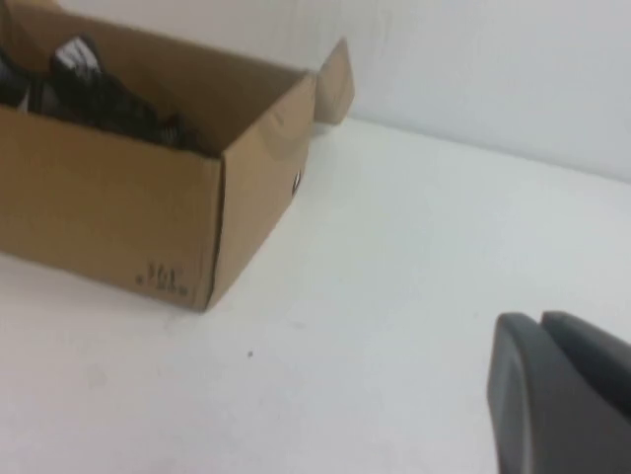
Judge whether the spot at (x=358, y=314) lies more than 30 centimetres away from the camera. Yes
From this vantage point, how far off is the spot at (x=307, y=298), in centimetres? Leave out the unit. 46.0
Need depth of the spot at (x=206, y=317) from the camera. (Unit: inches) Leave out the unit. 16.5
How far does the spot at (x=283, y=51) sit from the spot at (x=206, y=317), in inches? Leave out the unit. 19.1
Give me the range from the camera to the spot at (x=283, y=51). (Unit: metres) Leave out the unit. 0.791
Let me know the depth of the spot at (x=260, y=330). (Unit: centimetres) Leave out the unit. 41.7
